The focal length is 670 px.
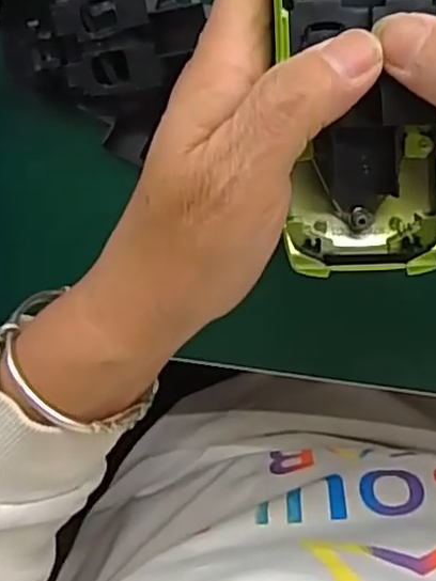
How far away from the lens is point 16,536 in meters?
0.28

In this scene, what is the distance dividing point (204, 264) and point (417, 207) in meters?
0.07

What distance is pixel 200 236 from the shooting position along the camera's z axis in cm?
18.6

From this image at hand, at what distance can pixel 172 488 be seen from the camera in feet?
1.25

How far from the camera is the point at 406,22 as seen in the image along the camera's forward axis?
175 mm

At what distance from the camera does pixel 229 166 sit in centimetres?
17.8

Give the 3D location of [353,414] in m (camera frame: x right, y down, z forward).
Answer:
(0.078, 0.067, 0.401)

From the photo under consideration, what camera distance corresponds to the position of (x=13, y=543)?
28.1 centimetres

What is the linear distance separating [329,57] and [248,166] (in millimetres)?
39

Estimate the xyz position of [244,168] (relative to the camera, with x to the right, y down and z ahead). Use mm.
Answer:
(7, -34, 177)

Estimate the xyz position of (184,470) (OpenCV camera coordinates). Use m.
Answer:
(-0.017, 0.092, 0.389)

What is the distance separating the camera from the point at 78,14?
0.28 meters

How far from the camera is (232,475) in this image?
356 millimetres

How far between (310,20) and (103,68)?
0.13m

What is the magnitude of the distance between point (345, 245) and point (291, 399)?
202mm

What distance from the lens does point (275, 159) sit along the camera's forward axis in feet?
0.58
